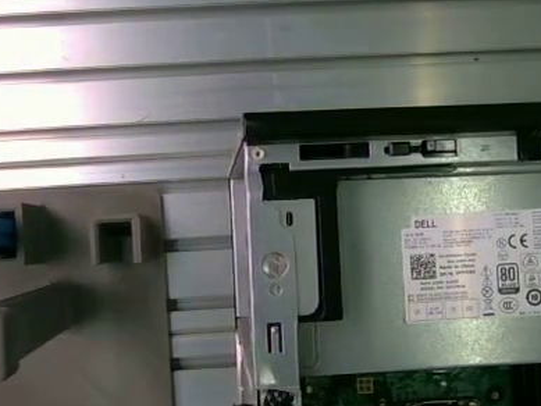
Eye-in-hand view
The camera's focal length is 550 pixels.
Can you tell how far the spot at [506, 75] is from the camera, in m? 0.397 m.
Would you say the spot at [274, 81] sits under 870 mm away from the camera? Yes.
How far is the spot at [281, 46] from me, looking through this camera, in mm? 381 mm.
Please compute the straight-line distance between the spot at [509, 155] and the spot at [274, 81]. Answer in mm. 196 mm.
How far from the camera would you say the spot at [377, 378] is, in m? 0.358 m.
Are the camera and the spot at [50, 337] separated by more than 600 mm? No.
